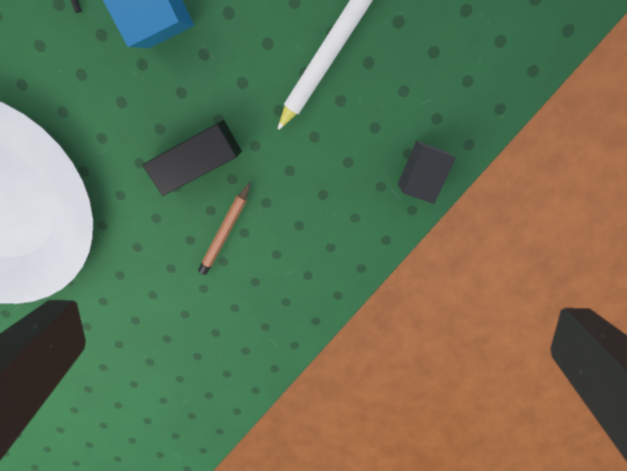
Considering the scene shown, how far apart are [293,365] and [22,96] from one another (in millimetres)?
316

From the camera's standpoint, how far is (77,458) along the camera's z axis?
47.0 cm

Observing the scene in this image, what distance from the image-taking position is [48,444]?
463 mm

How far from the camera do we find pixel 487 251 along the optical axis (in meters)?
1.298

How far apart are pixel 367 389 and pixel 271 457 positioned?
0.464 metres

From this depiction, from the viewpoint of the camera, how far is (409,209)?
360 millimetres

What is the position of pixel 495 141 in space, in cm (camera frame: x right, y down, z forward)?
(14.0, -7.2, 33.9)

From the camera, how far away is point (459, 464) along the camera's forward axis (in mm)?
1612

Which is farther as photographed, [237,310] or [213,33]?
[237,310]

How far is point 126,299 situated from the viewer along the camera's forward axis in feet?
1.301

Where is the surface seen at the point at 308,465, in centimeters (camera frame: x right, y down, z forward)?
(-2.0, 84.8, 162.7)

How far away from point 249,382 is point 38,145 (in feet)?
0.894

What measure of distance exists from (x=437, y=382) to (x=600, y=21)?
1.350m

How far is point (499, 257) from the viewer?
4.278ft

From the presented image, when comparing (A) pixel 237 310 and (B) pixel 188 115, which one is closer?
(B) pixel 188 115

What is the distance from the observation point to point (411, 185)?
325mm

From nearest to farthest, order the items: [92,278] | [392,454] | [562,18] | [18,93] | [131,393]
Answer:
[562,18] < [18,93] < [92,278] < [131,393] < [392,454]
